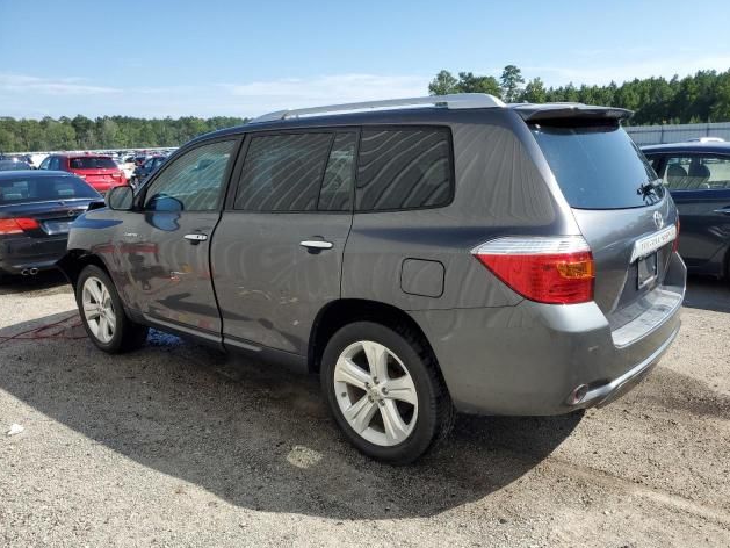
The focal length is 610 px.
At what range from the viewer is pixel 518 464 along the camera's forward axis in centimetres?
325

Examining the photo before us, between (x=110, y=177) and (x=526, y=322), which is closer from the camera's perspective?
(x=526, y=322)

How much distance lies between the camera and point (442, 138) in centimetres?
296

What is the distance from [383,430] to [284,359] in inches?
28.7

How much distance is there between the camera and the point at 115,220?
4.72 m

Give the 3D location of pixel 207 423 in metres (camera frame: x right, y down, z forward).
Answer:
(-1.00, 0.94, 3.85)

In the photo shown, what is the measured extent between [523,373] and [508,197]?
2.53 feet

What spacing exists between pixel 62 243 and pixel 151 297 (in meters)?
3.99

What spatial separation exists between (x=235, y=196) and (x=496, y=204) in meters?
1.81

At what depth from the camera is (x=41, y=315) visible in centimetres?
663

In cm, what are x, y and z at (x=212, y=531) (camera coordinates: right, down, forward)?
(-69, 116, 274)

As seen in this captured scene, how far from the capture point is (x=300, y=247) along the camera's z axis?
3.34m

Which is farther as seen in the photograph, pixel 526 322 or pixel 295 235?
pixel 295 235

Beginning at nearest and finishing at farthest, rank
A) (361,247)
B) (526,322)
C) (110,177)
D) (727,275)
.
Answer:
(526,322) → (361,247) → (727,275) → (110,177)

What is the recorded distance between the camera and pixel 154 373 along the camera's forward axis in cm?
474

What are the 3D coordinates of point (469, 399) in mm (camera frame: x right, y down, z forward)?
(485, 585, 2825)

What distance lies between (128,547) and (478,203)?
217 centimetres

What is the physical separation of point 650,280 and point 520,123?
1169 millimetres

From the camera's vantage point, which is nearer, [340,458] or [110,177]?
[340,458]

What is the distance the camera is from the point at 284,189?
141 inches

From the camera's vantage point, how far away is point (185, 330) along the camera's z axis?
4.26m

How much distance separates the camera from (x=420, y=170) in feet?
9.87

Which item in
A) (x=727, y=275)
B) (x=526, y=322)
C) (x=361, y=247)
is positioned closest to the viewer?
(x=526, y=322)
